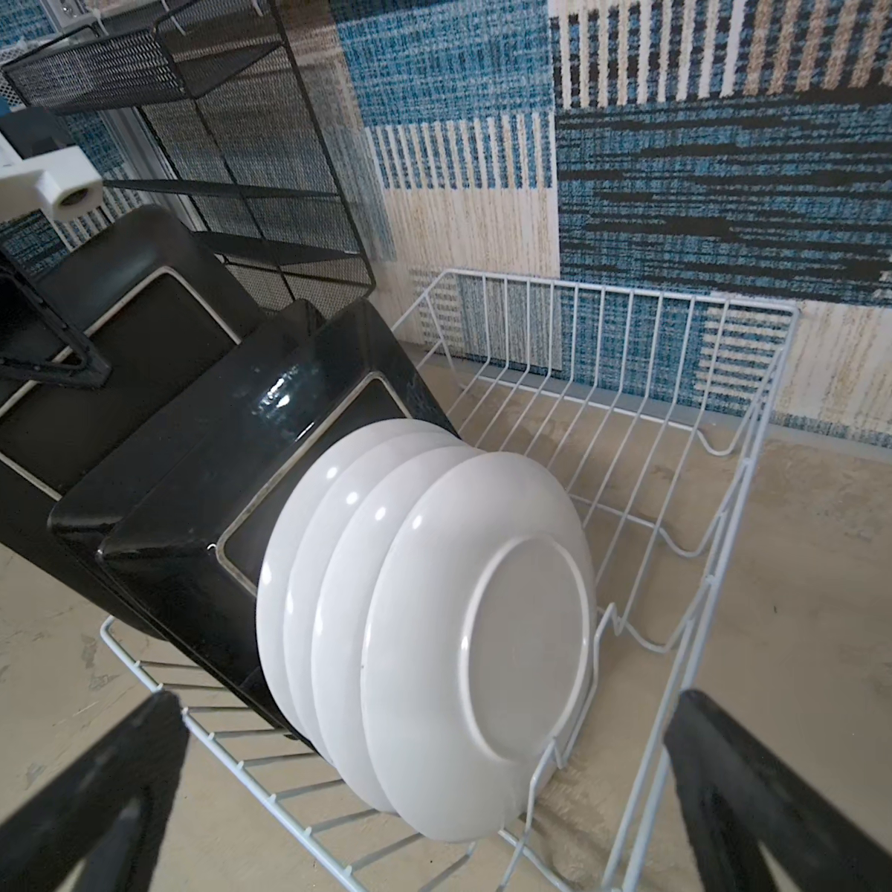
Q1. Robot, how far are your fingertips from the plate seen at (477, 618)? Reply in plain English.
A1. approx 15.8 cm

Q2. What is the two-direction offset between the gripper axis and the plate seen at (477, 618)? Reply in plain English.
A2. Shift 2.7 cm right and 9.7 cm down.

